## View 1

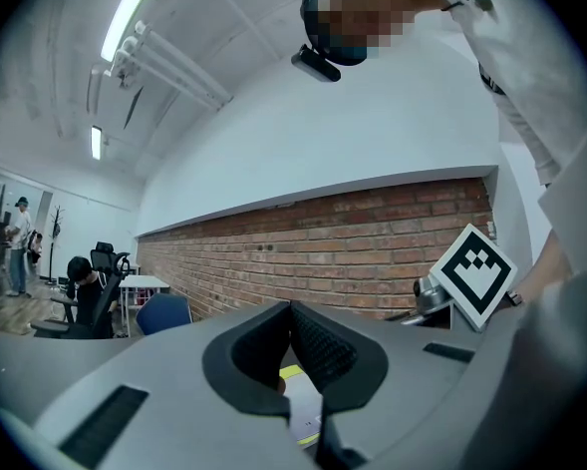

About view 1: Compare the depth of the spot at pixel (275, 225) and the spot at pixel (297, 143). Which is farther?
spot at pixel (275, 225)
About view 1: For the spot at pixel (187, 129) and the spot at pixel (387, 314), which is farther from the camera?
spot at pixel (187, 129)
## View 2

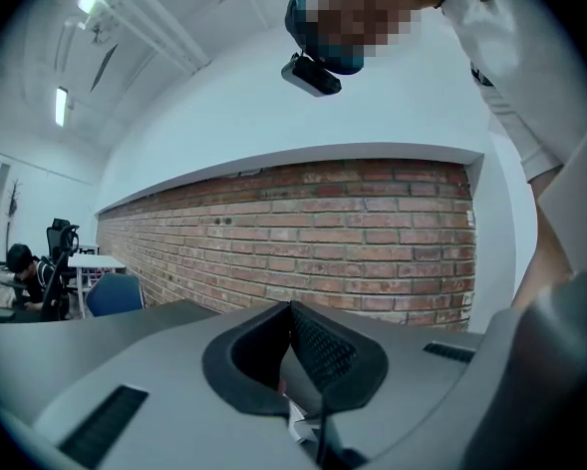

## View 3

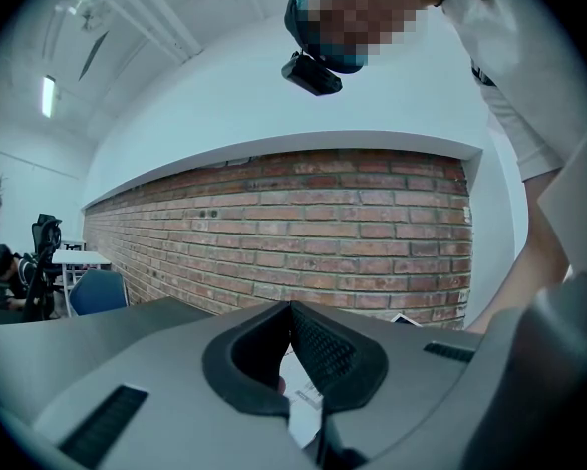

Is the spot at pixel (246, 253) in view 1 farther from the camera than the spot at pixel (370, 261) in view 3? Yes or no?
Yes
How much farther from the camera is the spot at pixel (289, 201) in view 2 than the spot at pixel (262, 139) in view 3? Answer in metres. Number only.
0.157
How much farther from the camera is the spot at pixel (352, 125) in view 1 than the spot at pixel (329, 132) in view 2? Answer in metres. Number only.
0.117
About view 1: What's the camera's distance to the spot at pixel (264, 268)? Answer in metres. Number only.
0.805
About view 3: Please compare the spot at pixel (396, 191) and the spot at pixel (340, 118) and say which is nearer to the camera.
spot at pixel (340, 118)
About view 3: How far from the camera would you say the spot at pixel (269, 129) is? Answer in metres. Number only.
0.430
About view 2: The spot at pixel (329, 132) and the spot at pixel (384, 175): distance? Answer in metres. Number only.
0.264
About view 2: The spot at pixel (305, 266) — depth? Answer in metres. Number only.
0.548
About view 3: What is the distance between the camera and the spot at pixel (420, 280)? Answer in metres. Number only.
0.418
